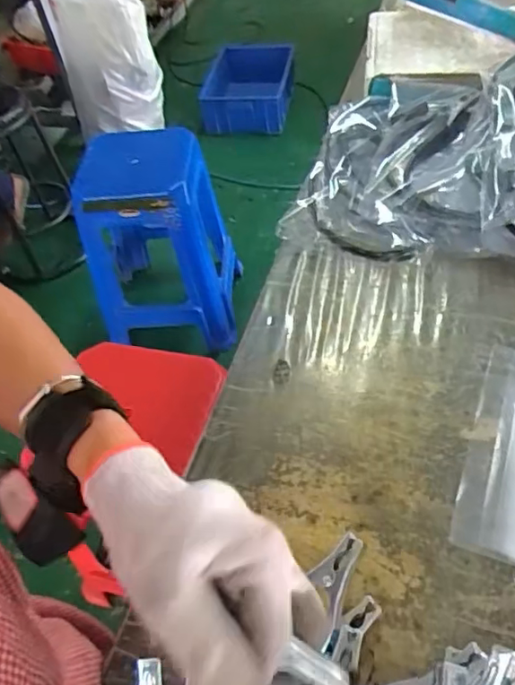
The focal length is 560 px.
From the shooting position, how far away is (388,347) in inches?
27.52

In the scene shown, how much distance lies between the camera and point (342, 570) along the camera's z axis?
19.09 inches

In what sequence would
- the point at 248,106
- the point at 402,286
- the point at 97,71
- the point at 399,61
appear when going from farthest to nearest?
the point at 248,106 > the point at 97,71 > the point at 399,61 > the point at 402,286

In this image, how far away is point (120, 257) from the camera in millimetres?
1798

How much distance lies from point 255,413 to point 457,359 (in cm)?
25.7

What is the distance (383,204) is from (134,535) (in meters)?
0.671

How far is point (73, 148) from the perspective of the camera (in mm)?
2433

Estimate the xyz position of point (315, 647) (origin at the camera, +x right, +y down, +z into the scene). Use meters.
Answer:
(0.029, 0.153, 0.274)

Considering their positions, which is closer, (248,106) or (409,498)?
(409,498)

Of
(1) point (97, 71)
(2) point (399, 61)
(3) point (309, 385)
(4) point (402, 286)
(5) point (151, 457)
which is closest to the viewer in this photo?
(5) point (151, 457)

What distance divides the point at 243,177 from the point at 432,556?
1849mm

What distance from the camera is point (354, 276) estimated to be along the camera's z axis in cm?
78.2

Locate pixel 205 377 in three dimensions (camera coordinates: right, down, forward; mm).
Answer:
(-89, 60, 961)

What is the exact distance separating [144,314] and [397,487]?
1.174 metres

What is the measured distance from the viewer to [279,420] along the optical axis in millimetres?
636

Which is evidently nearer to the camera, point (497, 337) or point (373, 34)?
point (497, 337)

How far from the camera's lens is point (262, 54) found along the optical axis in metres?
2.474

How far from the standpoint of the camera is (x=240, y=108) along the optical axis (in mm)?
2181

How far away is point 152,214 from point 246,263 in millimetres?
581

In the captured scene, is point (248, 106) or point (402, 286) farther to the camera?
point (248, 106)

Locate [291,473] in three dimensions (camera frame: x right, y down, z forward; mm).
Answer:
(36, 141, 592)

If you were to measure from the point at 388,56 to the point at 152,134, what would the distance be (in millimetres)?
648

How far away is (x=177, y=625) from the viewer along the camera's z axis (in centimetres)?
23.6
